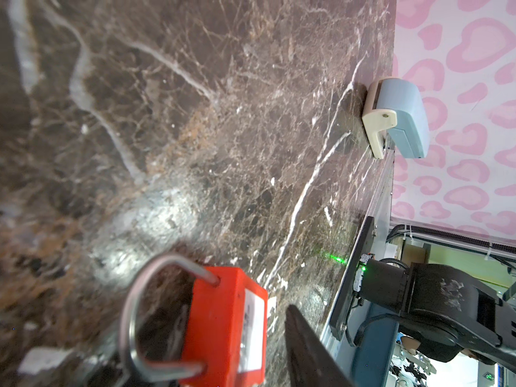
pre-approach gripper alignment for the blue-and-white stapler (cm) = right 17.5; up 5.6
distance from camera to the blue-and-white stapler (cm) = 23.5
